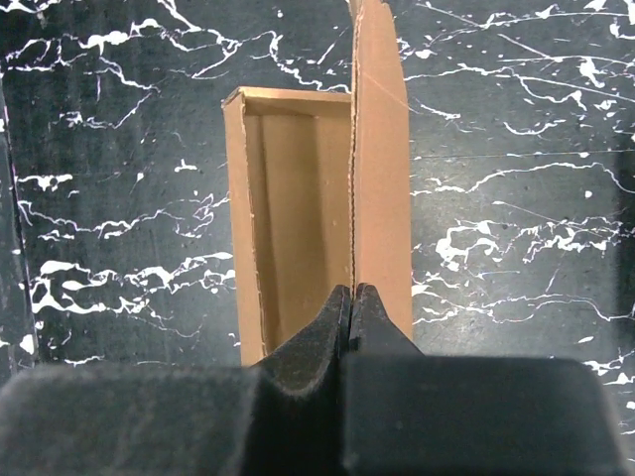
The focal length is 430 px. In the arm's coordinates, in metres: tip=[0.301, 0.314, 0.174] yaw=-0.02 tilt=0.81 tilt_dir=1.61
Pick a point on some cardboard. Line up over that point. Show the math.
Cardboard: pixel (316, 143)
Going straight down, the gripper lands at: (377, 253)
Gap right in the image: about -0.036 m
Gap up in the image: about 0.072 m
Image right, in the arm's axes = (cos(yaw), sin(yaw)) = (cos(-0.02), sin(-0.02)) = (1.000, -0.020)
Image up, in the arm's axes = (-sin(yaw), cos(yaw)) = (0.020, 1.000)
Move = gap right * image right + gap up * image up = -0.036 * (1.000, -0.020) + 0.072 * (0.020, 1.000) = (-0.035, 0.073) m
New position = tip + move = (0.301, 0.314) + (-0.035, 0.073) = (0.266, 0.387) m
Length of the move = sqrt((-0.035)^2 + 0.073^2) = 0.081 m
Lined up already (within 0.02 m)? 0.081 >= 0.02, so no
